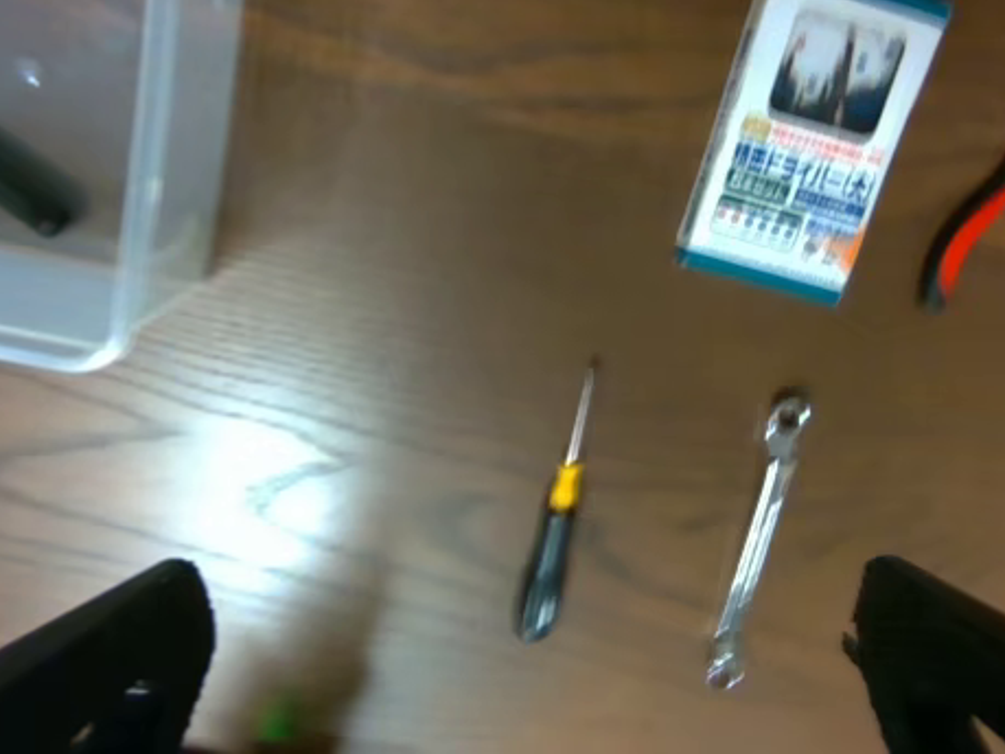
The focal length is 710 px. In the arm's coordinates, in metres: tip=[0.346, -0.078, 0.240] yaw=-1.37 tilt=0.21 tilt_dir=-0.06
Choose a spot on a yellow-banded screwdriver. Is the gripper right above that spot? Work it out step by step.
Yellow-banded screwdriver: pixel (541, 586)
Spot straight below the gripper: (493, 309)
Gap right in the image ≈ 0.023 m
Gap up in the image ≈ -0.139 m
Image right, in the arm's axes = (cos(yaw), sin(yaw)) = (cos(-1.37), sin(-1.37)) = (0.199, -0.980)
Image up, in the arm's axes = (-sin(yaw), cos(yaw)) = (0.980, 0.199)
Move = gap right × image right + gap up × image up = 0.023 × (0.199, -0.980) + (-0.139) × (0.980, 0.199) = (-0.132, -0.050) m
Goal = tip + move = (0.346, -0.078) + (-0.132, -0.050) = (0.214, -0.128) m
Distance to move = √((-0.132)² + (-0.050)²) = 0.141 m
Lined up (within 0.02 m)? 0.141 ≥ 0.02, so no
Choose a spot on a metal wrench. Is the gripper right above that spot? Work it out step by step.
Metal wrench: pixel (791, 413)
Spot straight below the gripper: (493, 309)
Gap right in the image ≈ 0.148 m
Gap up in the image ≈ -0.051 m
Image right, in the arm's axes = (cos(yaw), sin(yaw)) = (cos(-1.37), sin(-1.37)) = (0.199, -0.980)
Image up, in the arm's axes = (-sin(yaw), cos(yaw)) = (0.980, 0.199)
Move = gap right × image right + gap up × image up = 0.148 × (0.199, -0.980) + (-0.051) × (0.980, 0.199) = (-0.021, -0.155) m
Goal = tip + move = (0.346, -0.078) + (-0.021, -0.155) = (0.325, -0.233) m
Distance to move = √((-0.021)² + (-0.155)²) = 0.156 m
Lined up (within 0.02 m)? 0.156 ≥ 0.02, so no
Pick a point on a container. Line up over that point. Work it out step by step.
Container: pixel (79, 51)
Spot straight below the gripper: (493, 309)
Gap right in the image ≈ -0.181 m
Gap up in the image ≈ 0.115 m
Image right, in the arm's axes = (cos(yaw), sin(yaw)) = (cos(-1.37), sin(-1.37)) = (0.199, -0.980)
Image up, in the arm's axes = (-sin(yaw), cos(yaw)) = (0.980, 0.199)
Move = gap right × image right + gap up × image up = -0.181 × (0.199, -0.980) + 0.115 × (0.980, 0.199) = (0.077, 0.200) m
Goal = tip + move = (0.346, -0.078) + (0.077, 0.200) = (0.423, 0.122) m
Distance to move = √(0.077² + 0.200²) = 0.214 m
Lined up to begin with (within 0.02 m)? 0.214 ≥ 0.02, so no
